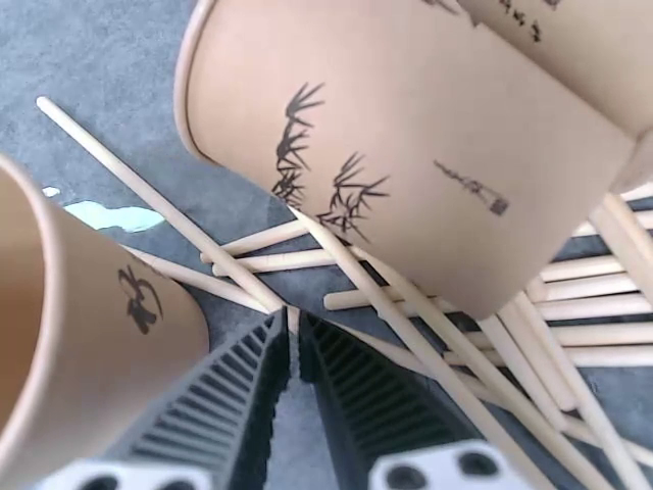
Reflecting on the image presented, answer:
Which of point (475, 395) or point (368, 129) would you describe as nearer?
point (368, 129)

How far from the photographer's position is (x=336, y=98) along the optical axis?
0.098 metres

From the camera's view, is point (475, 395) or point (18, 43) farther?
point (18, 43)

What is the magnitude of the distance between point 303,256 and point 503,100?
3.17 inches

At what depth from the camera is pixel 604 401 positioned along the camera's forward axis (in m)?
0.133

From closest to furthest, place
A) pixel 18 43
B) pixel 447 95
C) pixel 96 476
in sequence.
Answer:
pixel 96 476 → pixel 447 95 → pixel 18 43

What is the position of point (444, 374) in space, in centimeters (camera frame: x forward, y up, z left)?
(13.4, -3.7, -3.5)

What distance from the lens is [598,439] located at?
0.125 metres

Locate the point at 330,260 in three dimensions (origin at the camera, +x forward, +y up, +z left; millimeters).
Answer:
(152, -5, -2)

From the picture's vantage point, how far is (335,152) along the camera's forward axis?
4.04 inches

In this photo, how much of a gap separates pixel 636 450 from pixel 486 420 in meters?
0.041

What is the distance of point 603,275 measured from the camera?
136 millimetres

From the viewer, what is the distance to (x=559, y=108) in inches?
3.70

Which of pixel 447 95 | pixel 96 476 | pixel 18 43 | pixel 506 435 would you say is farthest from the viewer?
pixel 18 43

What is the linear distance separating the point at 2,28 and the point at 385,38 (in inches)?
7.62

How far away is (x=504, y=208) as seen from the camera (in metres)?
0.098

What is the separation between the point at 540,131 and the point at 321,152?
4.5 centimetres

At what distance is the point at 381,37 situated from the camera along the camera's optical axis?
0.305 ft

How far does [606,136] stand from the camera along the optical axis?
9.5 cm

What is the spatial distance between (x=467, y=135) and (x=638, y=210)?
8.0 centimetres

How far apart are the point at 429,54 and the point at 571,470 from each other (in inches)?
4.51

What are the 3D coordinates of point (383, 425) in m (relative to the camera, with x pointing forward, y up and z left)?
(0.085, -0.033, -0.011)
